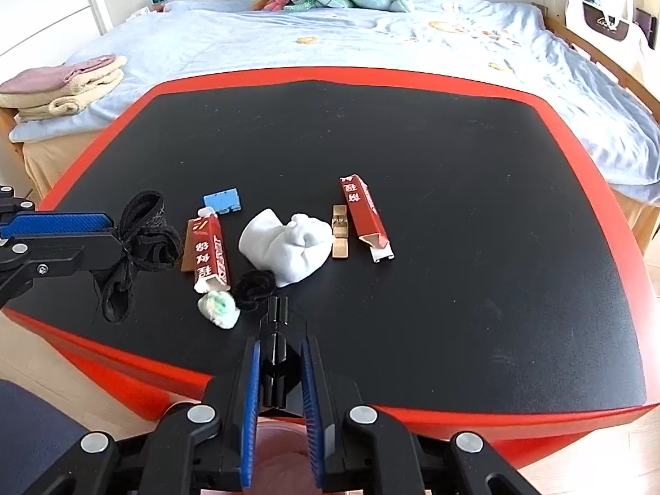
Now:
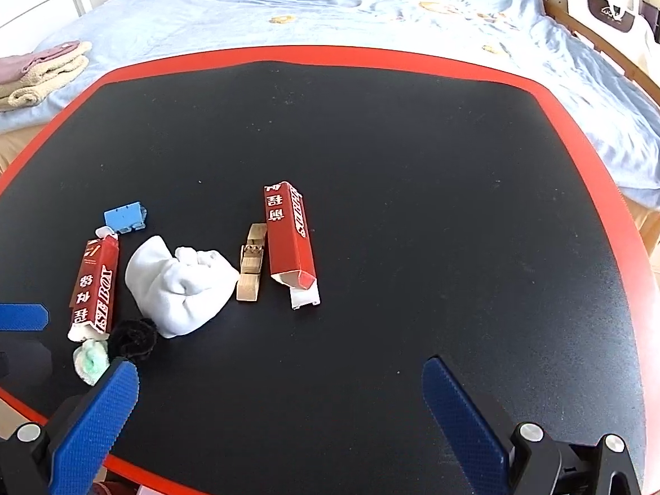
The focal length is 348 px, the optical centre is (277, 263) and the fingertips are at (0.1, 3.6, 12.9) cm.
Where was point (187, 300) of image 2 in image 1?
[305, 252]
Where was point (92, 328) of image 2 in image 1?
[216, 281]
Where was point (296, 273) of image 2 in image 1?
[376, 236]
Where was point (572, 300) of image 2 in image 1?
[577, 268]
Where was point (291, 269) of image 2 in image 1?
[372, 233]
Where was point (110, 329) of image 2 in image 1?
[231, 282]
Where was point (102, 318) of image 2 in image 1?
[222, 273]
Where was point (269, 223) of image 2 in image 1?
[349, 203]
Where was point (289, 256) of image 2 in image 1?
[370, 224]
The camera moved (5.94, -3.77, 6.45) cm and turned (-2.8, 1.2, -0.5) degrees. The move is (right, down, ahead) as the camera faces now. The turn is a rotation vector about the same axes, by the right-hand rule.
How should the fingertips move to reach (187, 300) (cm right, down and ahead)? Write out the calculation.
Match in image 1: (305, 252)
Lens distortion: small
Without the rotation = (305, 252) rotated by (2.8, -1.2, 0.5) degrees = (298, 235)
Disparity in x = 298 - 187 = 111 px
Pixels from centre = 298 - 277 = 21 px
Depth = (focal length × move right - pixels from centre × move ahead) / disparity = (348 × 5.94 - 21 × 6.45) / 111 = (2067.12 - 135.45) / 111 = 1931.67 / 111 = 17.4 cm
Right of the camera = (x - centre x) × depth / focal length = (187 - 277) × 17.4 / 348 = -4.5 cm
Down from the camera = (y - centre y) × depth / focal length = (300 - 263) × 17.4 / 348 = 1.8 cm
From the fingertips = (right, down, depth) - fingertips = (-4.5, 1.8, 17.4) - (0.1, 3.6, 12.9) = (-4.6, -1.8, 4.5) cm
Would the fingertips close on that exact spot? no
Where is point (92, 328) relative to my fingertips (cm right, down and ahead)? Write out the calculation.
Match in image 1: (216, 281)
Lens distortion: too large to triangulate
Depth ≈ 18.1 cm
Right of the camera ≈ -10.8 cm
Down from the camera ≈ 3.9 cm
From the fingertips = (right, down, depth) - fingertips = (-10.8, 3.9, 18.1) - (0.1, 3.6, 12.9) = (-10.9, 0.3, 5.2) cm
Would the fingertips close on that exact spot? no
